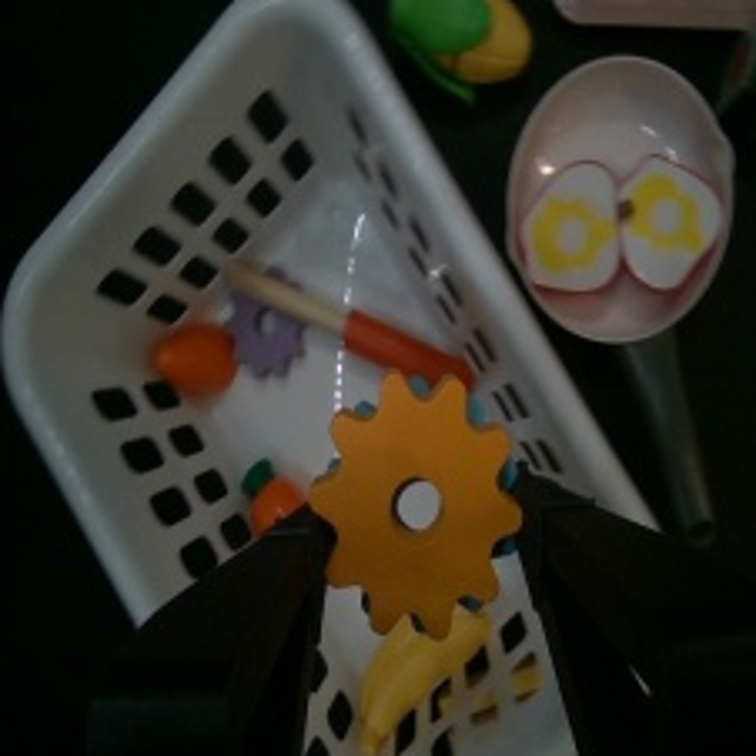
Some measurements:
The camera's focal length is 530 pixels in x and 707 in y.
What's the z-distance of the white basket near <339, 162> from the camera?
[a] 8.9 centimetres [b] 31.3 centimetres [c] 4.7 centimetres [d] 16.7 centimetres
b
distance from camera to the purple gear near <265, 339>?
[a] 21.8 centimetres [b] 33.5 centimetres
b
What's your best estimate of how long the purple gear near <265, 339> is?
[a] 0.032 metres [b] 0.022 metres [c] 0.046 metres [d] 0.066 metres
c
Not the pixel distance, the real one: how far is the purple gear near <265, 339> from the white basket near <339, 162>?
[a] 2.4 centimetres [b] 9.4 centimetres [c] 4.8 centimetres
b
